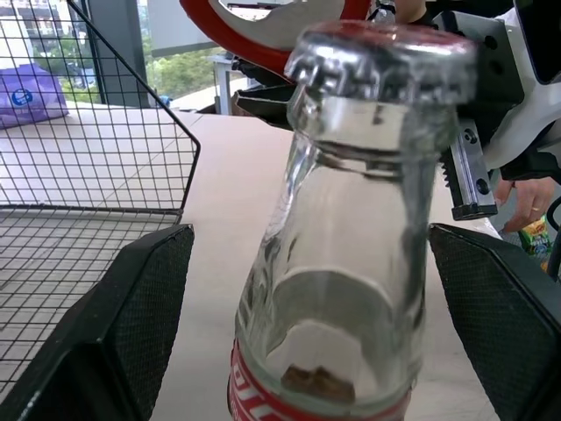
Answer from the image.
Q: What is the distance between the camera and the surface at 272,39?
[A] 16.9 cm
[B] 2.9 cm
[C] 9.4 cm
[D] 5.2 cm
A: [C]
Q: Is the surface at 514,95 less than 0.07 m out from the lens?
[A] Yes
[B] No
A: [B]
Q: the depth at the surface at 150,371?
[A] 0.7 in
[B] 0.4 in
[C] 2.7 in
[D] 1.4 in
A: [C]
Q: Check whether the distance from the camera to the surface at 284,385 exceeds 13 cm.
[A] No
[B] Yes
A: [A]
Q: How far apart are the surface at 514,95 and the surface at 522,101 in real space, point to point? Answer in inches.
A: 0.3 in
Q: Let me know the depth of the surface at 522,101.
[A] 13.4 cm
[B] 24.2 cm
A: [A]
